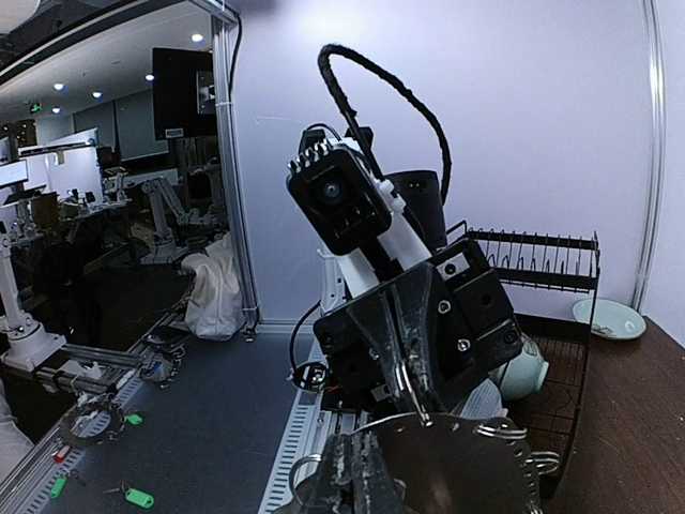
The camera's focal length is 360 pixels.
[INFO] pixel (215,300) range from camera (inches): 30.2
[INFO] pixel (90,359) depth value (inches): 27.6
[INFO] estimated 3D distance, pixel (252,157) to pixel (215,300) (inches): 12.7
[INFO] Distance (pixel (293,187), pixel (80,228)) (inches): 166.2
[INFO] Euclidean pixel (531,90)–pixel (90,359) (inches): 46.5
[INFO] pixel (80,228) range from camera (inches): 127.4
